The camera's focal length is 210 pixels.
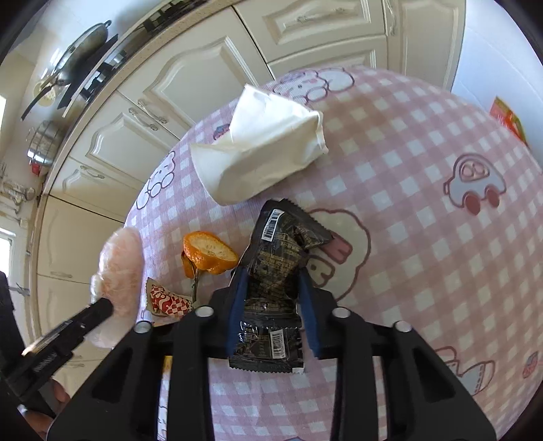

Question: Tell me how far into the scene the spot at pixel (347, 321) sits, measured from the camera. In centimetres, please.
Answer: I'd say 7.0cm.

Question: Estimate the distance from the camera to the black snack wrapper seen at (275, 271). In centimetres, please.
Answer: I'd estimate 11.6cm.

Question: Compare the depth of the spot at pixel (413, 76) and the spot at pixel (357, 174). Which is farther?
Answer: the spot at pixel (413, 76)

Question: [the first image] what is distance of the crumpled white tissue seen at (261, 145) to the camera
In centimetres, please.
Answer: 11.9cm from the camera.

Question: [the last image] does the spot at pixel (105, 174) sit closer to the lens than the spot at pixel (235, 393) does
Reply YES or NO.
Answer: NO

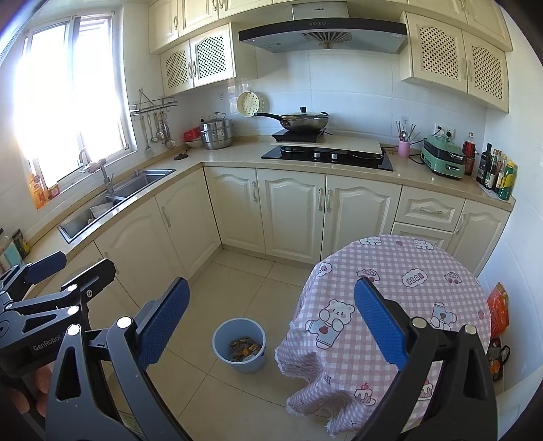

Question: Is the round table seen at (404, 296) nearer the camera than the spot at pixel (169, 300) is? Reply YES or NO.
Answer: NO

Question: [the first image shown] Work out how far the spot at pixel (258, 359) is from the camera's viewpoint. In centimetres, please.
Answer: 11.9cm from the camera.

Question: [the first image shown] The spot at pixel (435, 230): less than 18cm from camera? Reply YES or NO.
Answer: YES

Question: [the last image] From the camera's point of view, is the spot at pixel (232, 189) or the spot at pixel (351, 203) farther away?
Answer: I think the spot at pixel (232, 189).

